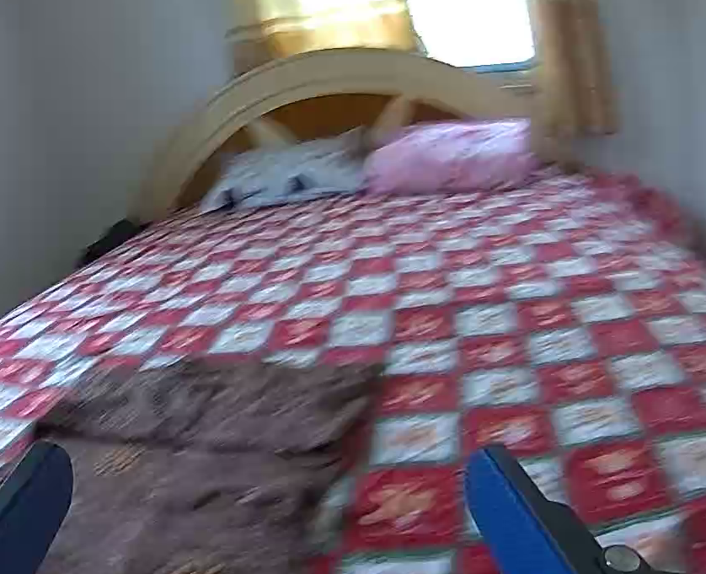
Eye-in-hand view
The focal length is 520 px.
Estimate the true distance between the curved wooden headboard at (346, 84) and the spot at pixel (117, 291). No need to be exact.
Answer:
124 cm.
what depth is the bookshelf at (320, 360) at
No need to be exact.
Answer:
Not in frame.
